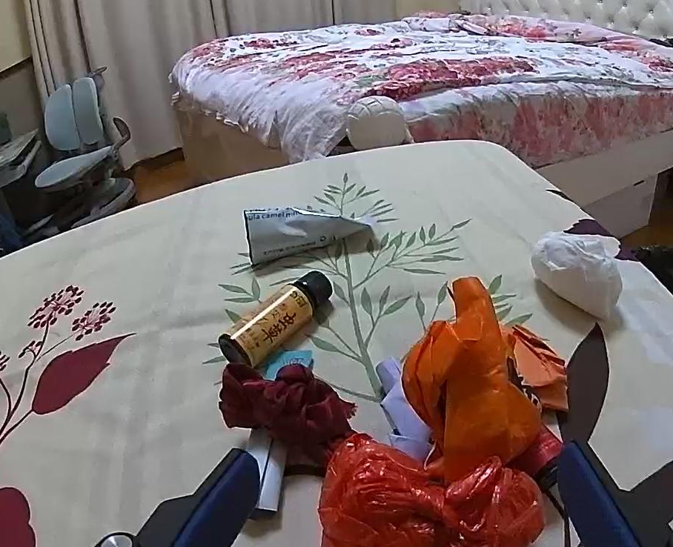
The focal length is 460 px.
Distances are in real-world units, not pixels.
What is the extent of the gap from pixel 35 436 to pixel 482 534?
249mm

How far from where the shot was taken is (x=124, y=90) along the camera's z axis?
96.53 inches

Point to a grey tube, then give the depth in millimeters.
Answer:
(304, 231), 312 millimeters

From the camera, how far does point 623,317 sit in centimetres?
22.9

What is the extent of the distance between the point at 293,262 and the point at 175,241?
0.132 meters

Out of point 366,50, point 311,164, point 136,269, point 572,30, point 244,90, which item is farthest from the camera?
point 572,30

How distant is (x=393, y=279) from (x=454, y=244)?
0.198 feet

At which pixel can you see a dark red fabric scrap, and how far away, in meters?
[282,405], 0.174 meters

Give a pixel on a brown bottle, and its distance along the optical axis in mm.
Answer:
(279, 320), 236 mm

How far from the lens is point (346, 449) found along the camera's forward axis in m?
0.141

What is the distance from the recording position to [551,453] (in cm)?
14.2

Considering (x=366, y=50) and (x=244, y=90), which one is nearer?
(x=244, y=90)

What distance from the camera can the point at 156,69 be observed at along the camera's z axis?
98.10 inches

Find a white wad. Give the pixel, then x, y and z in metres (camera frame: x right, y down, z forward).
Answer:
(579, 272), at (0.129, -0.003, 0.219)

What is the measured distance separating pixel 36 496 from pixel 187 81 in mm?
1765

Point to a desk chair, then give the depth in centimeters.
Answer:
(81, 146), 218.8 centimeters

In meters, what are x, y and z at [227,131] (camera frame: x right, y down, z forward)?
(-0.323, -0.416, 1.262)

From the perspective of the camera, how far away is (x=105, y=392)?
23.7 cm

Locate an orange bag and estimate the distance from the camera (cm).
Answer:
(468, 368), 14.1 cm

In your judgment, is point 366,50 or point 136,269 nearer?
point 136,269

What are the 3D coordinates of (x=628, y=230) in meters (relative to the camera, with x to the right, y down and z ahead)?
(1.028, -0.186, 1.385)

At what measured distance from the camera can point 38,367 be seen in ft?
0.875

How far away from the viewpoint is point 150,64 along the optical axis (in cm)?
245.4
